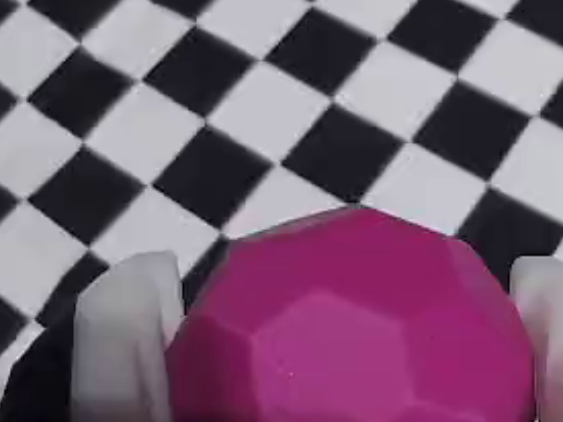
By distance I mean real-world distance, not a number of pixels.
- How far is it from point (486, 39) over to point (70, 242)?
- Approximately 106 millimeters.
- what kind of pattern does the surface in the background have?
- it has a checkerboard pattern.
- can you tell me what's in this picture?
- a pink, many-sided ball-like object sits between two pale gripper fingers, with a black and white checkered surface behind it.
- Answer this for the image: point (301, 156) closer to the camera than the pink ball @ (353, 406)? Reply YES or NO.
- NO.
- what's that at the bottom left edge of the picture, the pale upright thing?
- it looks like one of the gripper's fingers.
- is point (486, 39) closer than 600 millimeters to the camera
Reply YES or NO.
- YES.
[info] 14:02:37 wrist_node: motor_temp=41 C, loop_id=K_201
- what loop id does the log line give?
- the loop id is K_201.
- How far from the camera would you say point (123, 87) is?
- Approximately 258 millimeters.
